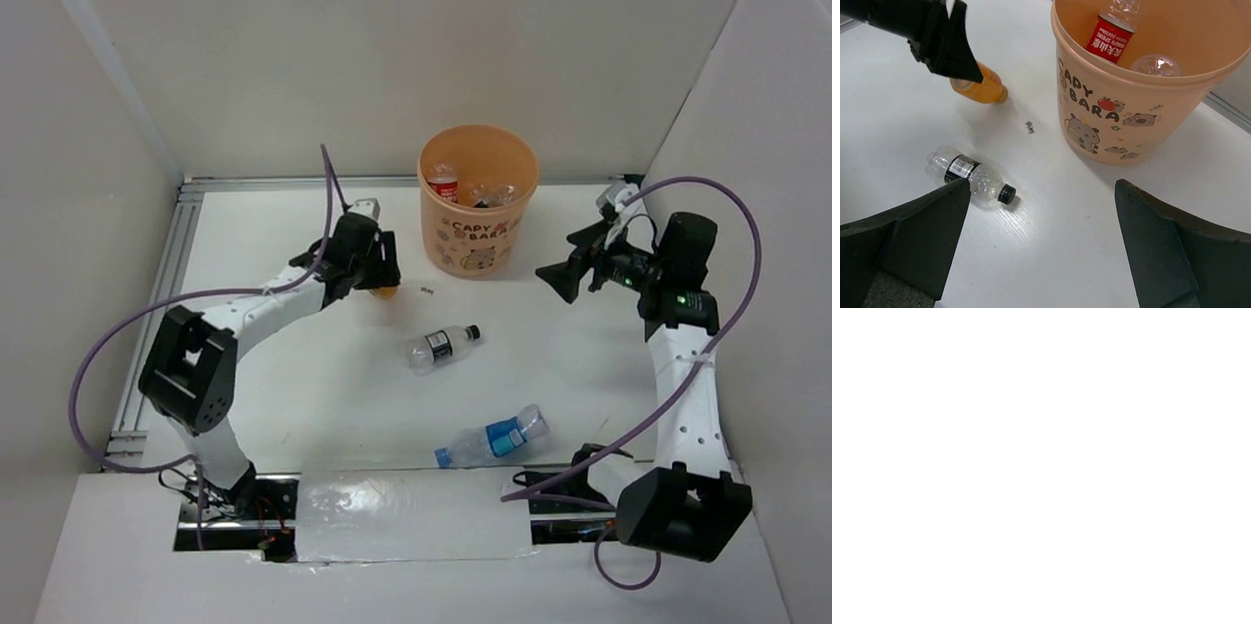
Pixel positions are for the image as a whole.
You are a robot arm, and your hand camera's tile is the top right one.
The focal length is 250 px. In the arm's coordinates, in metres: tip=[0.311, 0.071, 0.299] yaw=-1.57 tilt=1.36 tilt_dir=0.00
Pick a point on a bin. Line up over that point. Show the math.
Bin: at (1110, 122)
Going straight down, the gripper lands at: (1045, 247)
Gap right in the image: about 0.085 m
Gap up in the image: about 0.138 m
Image right, in the arm's axes = (cos(yaw), sin(yaw)) = (cos(-1.57), sin(-1.57)) = (0.001, -1.000)
Image up, in the arm's axes = (-sin(yaw), cos(yaw)) = (1.000, 0.001)
Move = gap right * image right + gap up * image up = 0.085 * (0.001, -1.000) + 0.138 * (1.000, 0.001) = (0.138, -0.085) m
Goal = tip + move = (0.311, 0.071) + (0.138, -0.085) = (0.449, -0.014) m
Length of the move = sqrt(0.138^2 + (-0.085)^2) = 0.162 m
Lined up to begin with (within 0.02 m)? 0.162 >= 0.02, so no
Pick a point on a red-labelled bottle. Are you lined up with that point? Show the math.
Red-labelled bottle: at (1110, 35)
Going straight down, the gripper lands at: (1045, 247)
Gap right in the image: about 0.095 m
Gap up in the image: about 0.281 m
Image right, in the arm's axes = (cos(yaw), sin(yaw)) = (cos(-1.57), sin(-1.57)) = (0.001, -1.000)
Image up, in the arm's axes = (-sin(yaw), cos(yaw)) = (1.000, 0.001)
Move = gap right * image right + gap up * image up = 0.095 * (0.001, -1.000) + 0.281 * (1.000, 0.001) = (0.281, -0.095) m
Goal = tip + move = (0.311, 0.071) + (0.281, -0.095) = (0.592, -0.024) m
Length of the move = sqrt(0.281^2 + (-0.095)^2) = 0.297 m
Lined up (within 0.02 m)? 0.297 >= 0.02, so no
